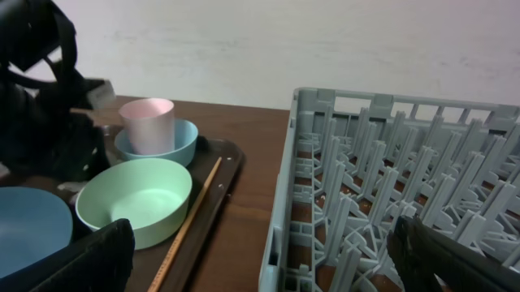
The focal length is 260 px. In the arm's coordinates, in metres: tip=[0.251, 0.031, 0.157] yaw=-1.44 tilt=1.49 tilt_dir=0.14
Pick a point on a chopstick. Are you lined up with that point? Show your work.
Chopstick: at (174, 248)
Going straight down, the gripper lands: below the image
Gap right in the image ≈ -0.086 m
Gap up in the image ≈ 0.119 m
Image right, in the arm's axes = (cos(yaw), sin(yaw)) = (cos(-1.44), sin(-1.44)) = (0.130, -0.991)
Image up, in the arm's axes = (-sin(yaw), cos(yaw)) = (0.991, 0.130)
Move = gap right × image right + gap up × image up = -0.086 × (0.130, -0.991) + 0.119 × (0.991, 0.130) = (0.107, 0.101) m
New position = tip + move = (0.251, 0.031) + (0.107, 0.101) = (0.358, 0.132) m
Length of the move = √(0.107² + 0.101²) = 0.147 m
Lined up (within 0.02 m)? 0.147 ≥ 0.02, so no
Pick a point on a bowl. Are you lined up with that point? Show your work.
Bowl: at (138, 191)
Going straight down, the gripper lands: below the image
Gap right in the image ≈ -0.154 m
Gap up in the image ≈ 0.200 m
Image right, in the arm's axes = (cos(yaw), sin(yaw)) = (cos(-1.44), sin(-1.44)) = (0.130, -0.991)
Image up, in the arm's axes = (-sin(yaw), cos(yaw)) = (0.991, 0.130)
Move = gap right × image right + gap up × image up = -0.154 × (0.130, -0.991) + 0.200 × (0.991, 0.130) = (0.178, 0.179) m
New position = tip + move = (0.251, 0.031) + (0.178, 0.179) = (0.429, 0.210) m
Length of the move = √(0.178² + 0.179²) = 0.252 m
Lined up (within 0.02 m)? 0.252 ≥ 0.02, so no
